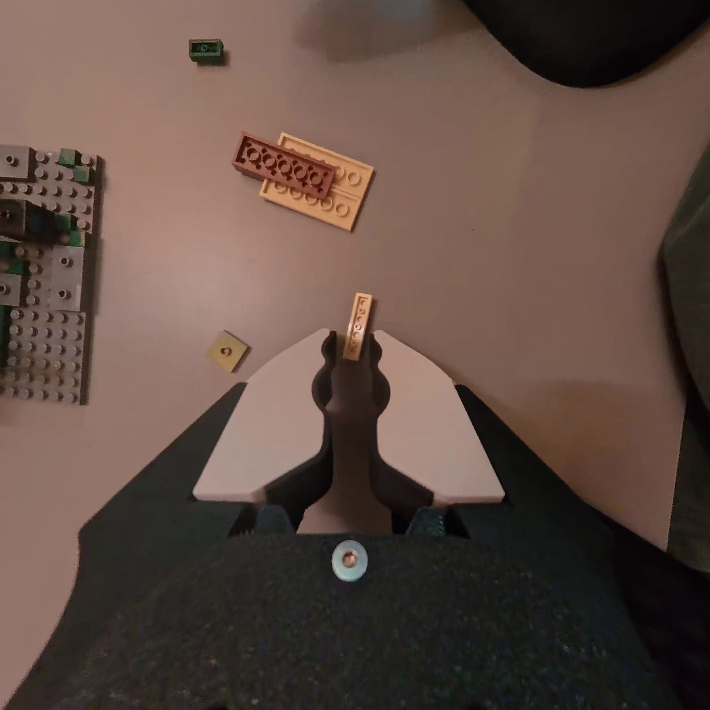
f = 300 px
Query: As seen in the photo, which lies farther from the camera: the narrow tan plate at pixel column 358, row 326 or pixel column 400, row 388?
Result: the narrow tan plate at pixel column 358, row 326
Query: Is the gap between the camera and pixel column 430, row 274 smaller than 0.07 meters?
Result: No
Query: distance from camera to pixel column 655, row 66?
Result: Roughly 13.8 centimeters.
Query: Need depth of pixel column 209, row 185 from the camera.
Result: 15.2 centimeters.
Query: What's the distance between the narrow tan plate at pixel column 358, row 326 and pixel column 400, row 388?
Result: Somewhere around 6.2 centimeters.
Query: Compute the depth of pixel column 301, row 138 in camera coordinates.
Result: It's roughly 14.9 centimeters from the lens.
